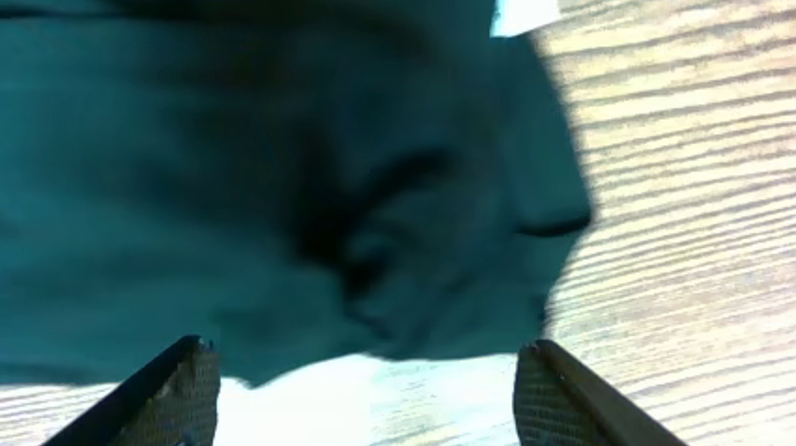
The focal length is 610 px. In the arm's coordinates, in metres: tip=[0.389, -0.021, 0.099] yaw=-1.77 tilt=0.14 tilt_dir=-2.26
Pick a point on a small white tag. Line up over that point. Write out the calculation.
Small white tag: at (525, 10)
Going straight down, the gripper lands at: (324, 109)
Gap right in the picture ≈ 0.060 m
Gap up in the picture ≈ 0.026 m
Picture right, in the arm's axes = (cos(yaw), sin(yaw)) = (cos(-1.77), sin(-1.77)) = (-0.198, -0.980)
Picture up, in the arm's axes = (-sin(yaw), cos(yaw)) = (0.980, -0.198)
Move = gap right × picture right + gap up × picture up = 0.060 × (-0.198, -0.980) + 0.026 × (0.980, -0.198) = (0.014, -0.064) m
New position = tip + move = (0.389, -0.021) + (0.014, -0.064) = (0.403, -0.085) m
Distance to move = √(0.014² + (-0.064)²) = 0.066 m
Lined up to begin with (within 0.02 m)? 0.066 ≥ 0.02, so no
